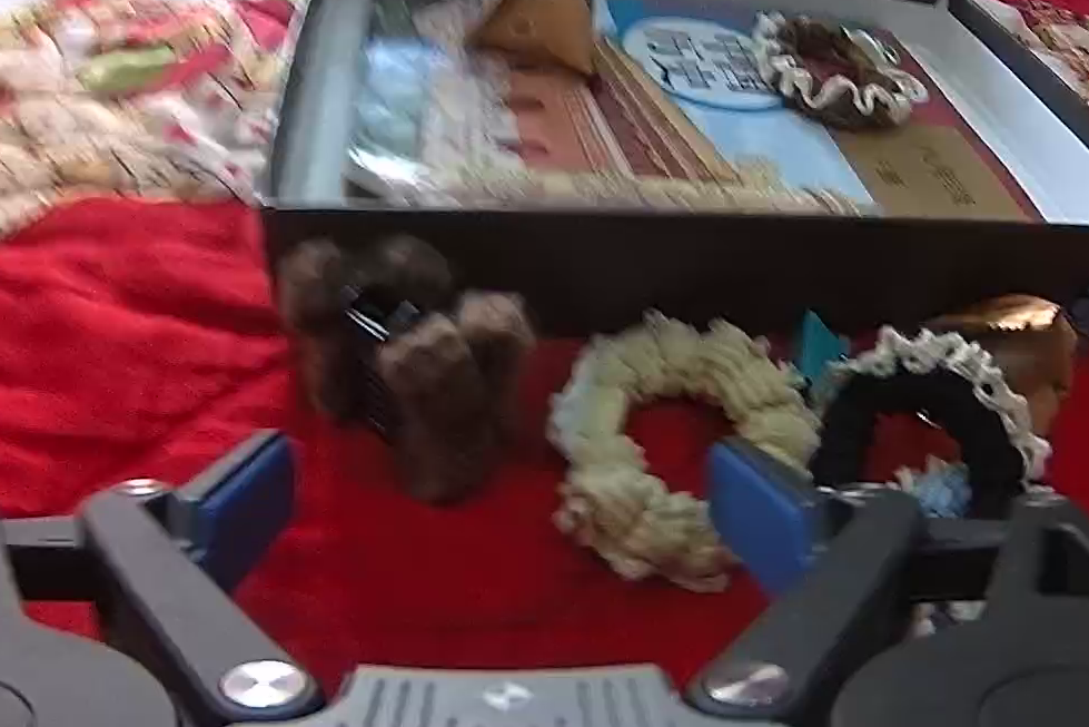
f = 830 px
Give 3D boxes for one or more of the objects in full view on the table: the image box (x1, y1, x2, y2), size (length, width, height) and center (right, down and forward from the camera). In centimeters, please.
- brown fuzzy scrunchie: [277, 236, 534, 501]; [5.3, 3.0, 3.7]; [-3.0, 0.1, 17.5] cm

